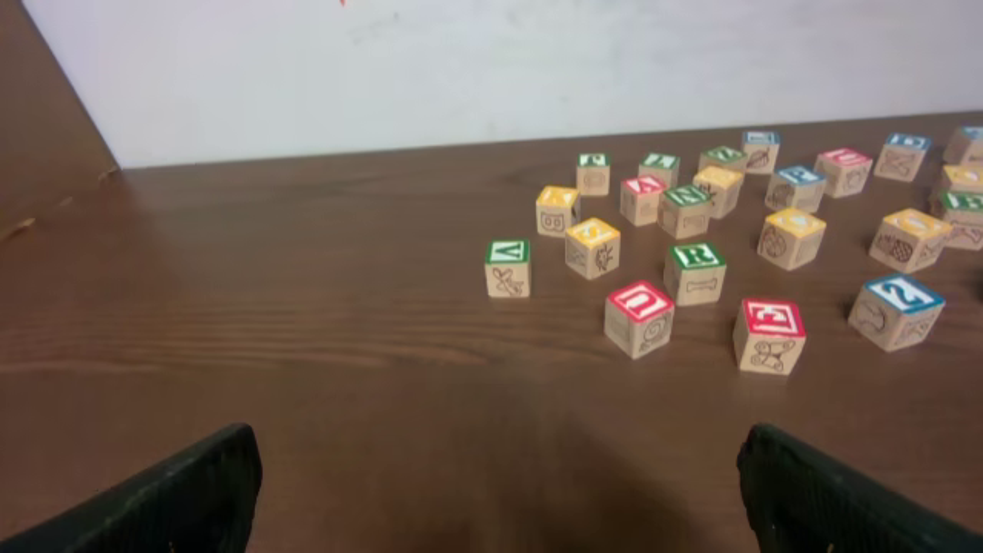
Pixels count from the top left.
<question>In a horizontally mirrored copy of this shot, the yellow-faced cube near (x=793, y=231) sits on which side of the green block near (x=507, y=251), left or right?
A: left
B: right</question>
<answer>A</answer>
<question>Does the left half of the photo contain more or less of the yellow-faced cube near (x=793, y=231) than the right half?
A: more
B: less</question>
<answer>B</answer>
